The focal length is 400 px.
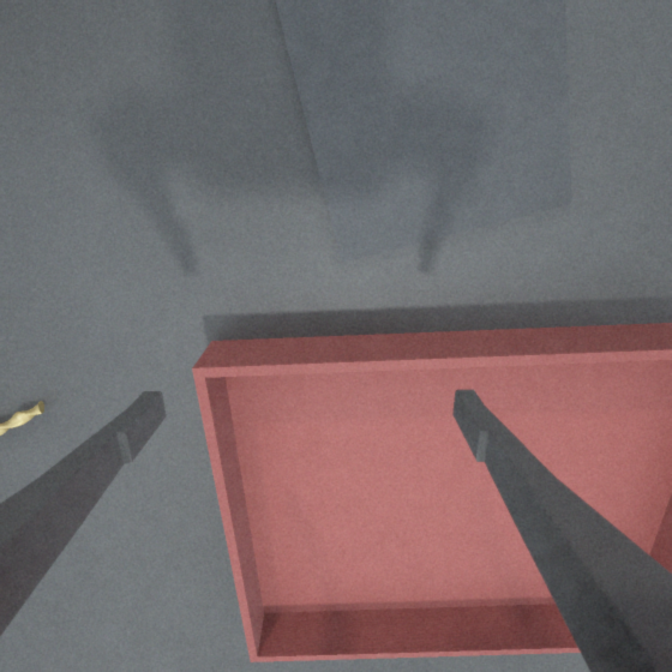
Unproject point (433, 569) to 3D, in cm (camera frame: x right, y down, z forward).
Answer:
(6.6, 15.7, 27.1)

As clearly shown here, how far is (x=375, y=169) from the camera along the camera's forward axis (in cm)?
17.6

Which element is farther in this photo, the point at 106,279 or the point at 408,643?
the point at 408,643

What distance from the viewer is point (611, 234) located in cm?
19.0

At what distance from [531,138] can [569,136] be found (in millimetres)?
16

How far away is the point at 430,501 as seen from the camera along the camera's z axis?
0.25 metres

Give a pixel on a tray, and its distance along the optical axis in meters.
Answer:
(402,490), 0.245 meters

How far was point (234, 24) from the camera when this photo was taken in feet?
0.52

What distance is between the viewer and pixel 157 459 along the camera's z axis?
239mm

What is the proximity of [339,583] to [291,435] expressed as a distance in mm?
126

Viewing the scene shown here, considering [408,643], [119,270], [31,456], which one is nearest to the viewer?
[119,270]

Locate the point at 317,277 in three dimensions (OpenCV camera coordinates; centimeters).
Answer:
(-0.9, -2.8, 19.7)

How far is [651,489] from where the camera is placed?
245 mm

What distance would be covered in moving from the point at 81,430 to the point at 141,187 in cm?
14.3

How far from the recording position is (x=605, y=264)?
195 millimetres

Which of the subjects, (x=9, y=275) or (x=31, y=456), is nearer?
(x=9, y=275)

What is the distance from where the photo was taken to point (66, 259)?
194mm

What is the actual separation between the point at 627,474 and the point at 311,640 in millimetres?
227
